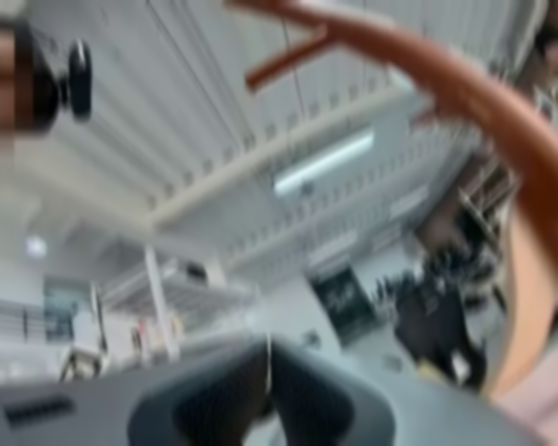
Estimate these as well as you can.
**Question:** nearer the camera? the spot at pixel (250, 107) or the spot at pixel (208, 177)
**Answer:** The spot at pixel (250, 107).

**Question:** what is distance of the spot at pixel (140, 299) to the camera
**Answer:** Approximately 4.7 feet.

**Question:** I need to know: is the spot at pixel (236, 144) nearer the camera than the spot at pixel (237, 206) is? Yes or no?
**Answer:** Yes.

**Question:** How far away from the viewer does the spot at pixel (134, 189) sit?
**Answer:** Approximately 6.2 feet.

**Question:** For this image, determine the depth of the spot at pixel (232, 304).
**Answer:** Approximately 8.4 feet.

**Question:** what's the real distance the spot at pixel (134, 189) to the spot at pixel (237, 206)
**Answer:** Approximately 4.3 feet.

